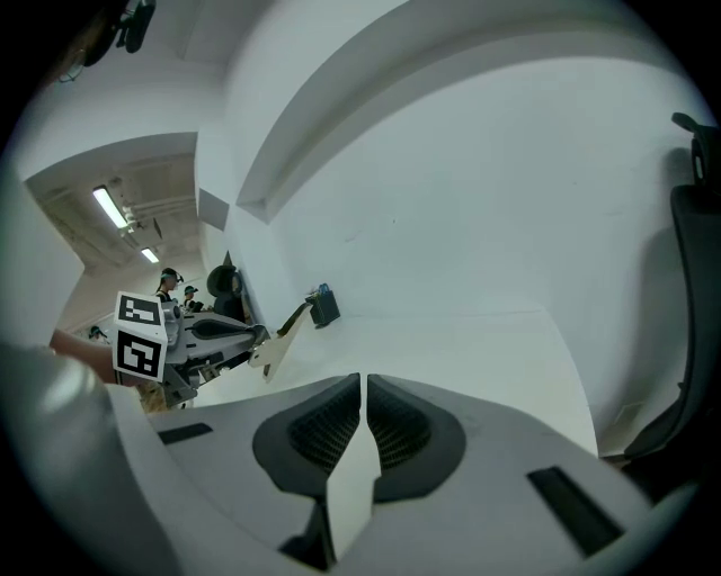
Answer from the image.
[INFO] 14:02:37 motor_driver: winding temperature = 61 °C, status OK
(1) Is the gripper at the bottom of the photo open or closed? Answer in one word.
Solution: Closed
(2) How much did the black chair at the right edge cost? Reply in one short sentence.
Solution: The photo can't tell us what it cost.
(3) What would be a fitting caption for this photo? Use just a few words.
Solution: Two grippers at a white table
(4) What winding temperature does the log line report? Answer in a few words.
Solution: 61 °C
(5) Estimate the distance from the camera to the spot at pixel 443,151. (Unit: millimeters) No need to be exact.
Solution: 321 millimetres.
